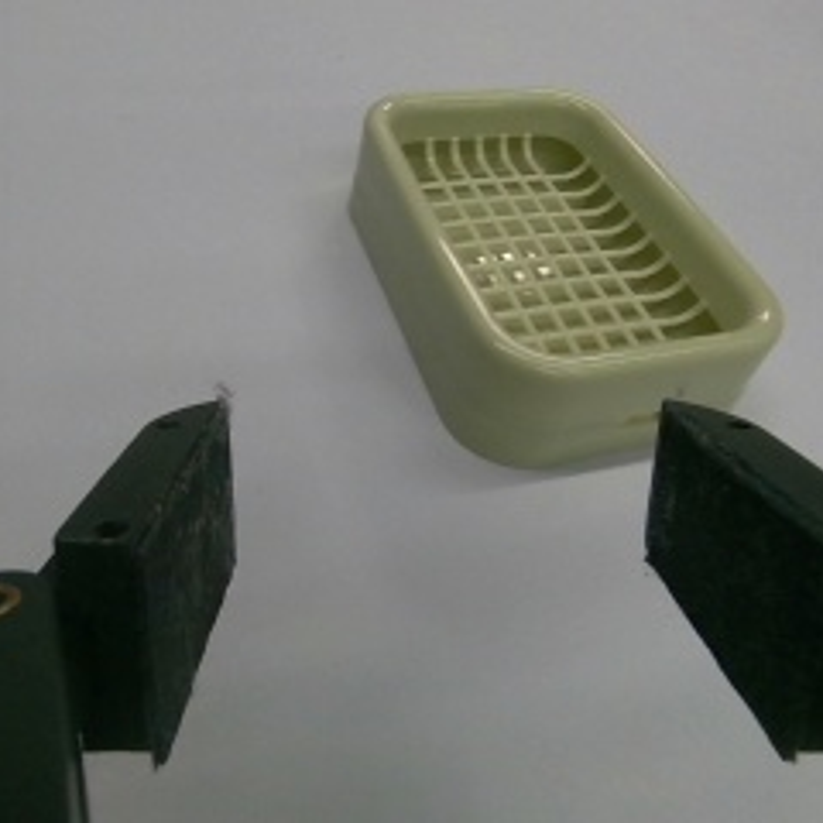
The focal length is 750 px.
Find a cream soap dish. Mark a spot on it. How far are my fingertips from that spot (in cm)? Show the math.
Where the fingertips would meet: at (427, 461), depth: about 11.4 cm
Cream soap dish: at (564, 272), depth: about 21.2 cm
Forward = object depth - fingertip depth = 21.2 - 11.4 = 9.8 cm
Right of the fingertips: about 4.7 cm
Down from the fingertips: about -4.7 cm
Total distance = sqrt(forward^2 + right^2 + down^2) = sqrt(9.8^2 + 4.7^2 + (-4.7)^2) = 11.8 cm
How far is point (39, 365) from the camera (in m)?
0.19
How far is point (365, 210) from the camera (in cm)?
22.6
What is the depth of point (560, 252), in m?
0.22
